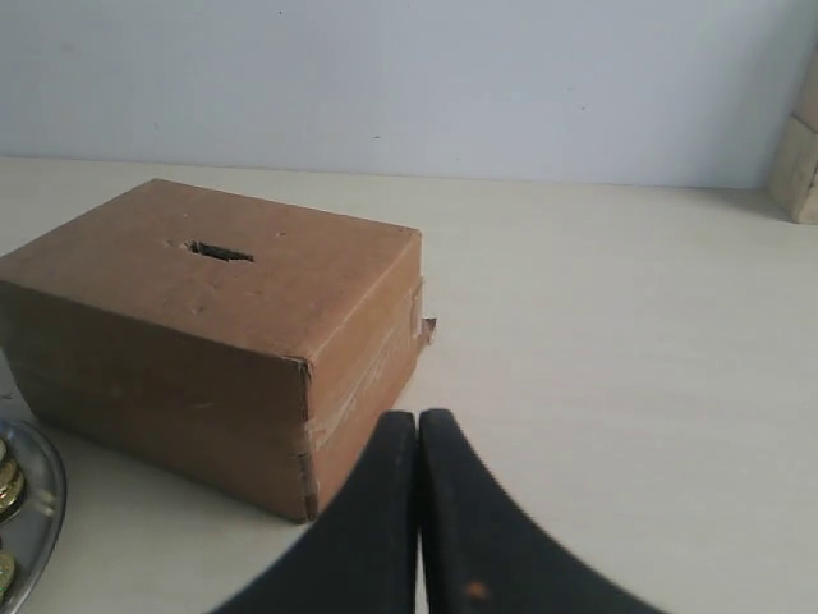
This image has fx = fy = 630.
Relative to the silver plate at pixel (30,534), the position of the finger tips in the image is higher.
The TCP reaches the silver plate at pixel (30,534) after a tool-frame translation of 18.5 centimetres to the left, 15.2 centimetres down and 15.1 centimetres forward.
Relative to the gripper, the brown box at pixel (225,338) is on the left.
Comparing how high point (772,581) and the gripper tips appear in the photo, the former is lower.
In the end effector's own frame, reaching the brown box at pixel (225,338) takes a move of 8.1 centimetres to the left, 4.9 centimetres down and 15.6 centimetres forward.
